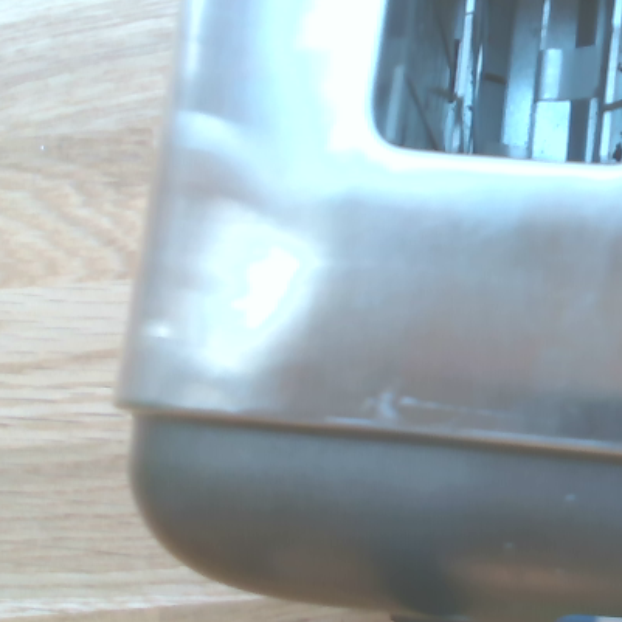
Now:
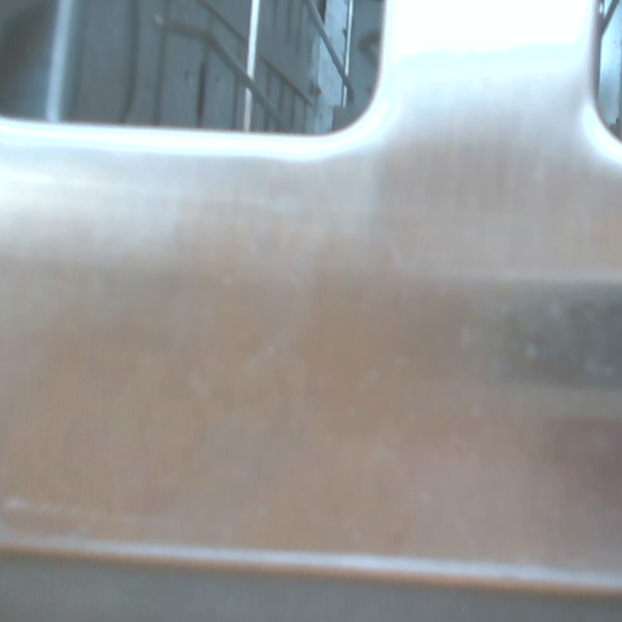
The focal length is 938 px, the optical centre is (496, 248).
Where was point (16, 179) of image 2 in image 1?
[409, 187]
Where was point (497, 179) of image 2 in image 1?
out of view
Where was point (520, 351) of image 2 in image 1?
out of view
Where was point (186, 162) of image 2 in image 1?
[524, 179]
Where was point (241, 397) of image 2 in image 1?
[562, 335]
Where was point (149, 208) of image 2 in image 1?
[499, 209]
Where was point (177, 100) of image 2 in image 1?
hidden
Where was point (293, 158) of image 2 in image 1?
[595, 179]
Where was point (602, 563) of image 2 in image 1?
out of view
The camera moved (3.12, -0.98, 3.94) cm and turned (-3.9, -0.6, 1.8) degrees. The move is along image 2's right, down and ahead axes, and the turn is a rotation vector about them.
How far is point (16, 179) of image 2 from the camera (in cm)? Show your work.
In image 1: (409, 187)
Lens distortion: small
With the camera's turn undone = (409, 187) rotated by (3.9, 0.6, -1.8) degrees = (415, 125)
Shift in x = 415 - 16 = 399 px
Pixels from centre = 415 - 496 = -81 px
Depth = (focal length * move right - pixels from centre * move ahead) / shift = (938 * 3.12 - (-81) * 3.94) / 399 = (2926.56 - (-319.14)) / 399 = 3245.7 / 399 = 8.1 cm
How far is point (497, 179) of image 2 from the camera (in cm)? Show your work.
In image 1: out of view, so can't triangulate
Depth by eye: about 8.0 cm
